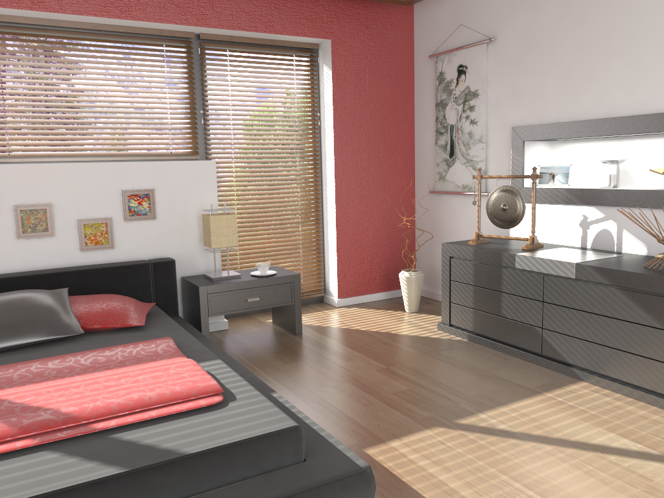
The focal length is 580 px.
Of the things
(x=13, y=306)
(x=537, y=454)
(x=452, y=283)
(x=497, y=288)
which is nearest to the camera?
(x=537, y=454)

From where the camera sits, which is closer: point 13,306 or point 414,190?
point 13,306

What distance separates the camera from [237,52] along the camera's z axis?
4.24 meters

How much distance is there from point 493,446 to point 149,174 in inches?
105

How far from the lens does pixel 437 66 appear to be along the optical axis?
14.9 ft

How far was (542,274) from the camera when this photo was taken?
3.19m

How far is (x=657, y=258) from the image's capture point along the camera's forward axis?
2781 mm

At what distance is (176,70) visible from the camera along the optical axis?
4104 millimetres

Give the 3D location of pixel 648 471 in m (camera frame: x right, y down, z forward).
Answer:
(1.15, 0.81, 2.10)

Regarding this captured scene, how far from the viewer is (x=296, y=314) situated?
391 cm

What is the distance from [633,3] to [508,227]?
1413mm

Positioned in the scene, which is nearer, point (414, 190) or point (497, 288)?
point (497, 288)

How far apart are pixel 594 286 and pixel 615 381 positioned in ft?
1.55

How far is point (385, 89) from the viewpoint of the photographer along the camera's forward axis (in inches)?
185

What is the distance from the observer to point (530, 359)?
3268 mm

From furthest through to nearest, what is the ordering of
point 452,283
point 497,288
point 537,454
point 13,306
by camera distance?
point 452,283
point 497,288
point 13,306
point 537,454

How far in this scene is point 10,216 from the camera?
134 inches

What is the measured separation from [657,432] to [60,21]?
398 cm

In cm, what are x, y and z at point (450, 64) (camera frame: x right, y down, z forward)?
(91, -142, 442)

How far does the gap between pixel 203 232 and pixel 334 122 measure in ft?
4.62

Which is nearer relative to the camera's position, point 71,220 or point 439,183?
point 71,220

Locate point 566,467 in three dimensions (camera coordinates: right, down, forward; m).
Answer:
(0.87, 0.81, 2.14)

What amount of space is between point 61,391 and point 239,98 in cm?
284
